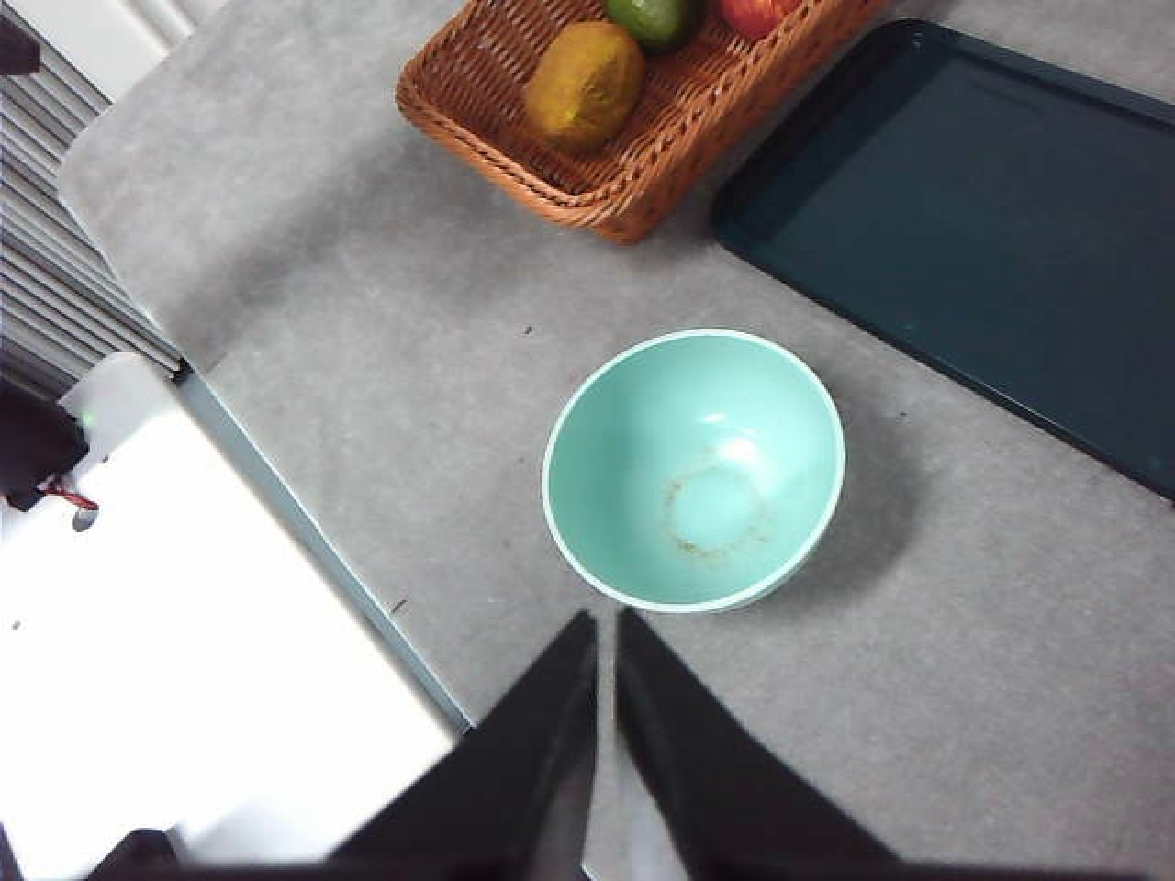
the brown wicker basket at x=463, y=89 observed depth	0.499 m.
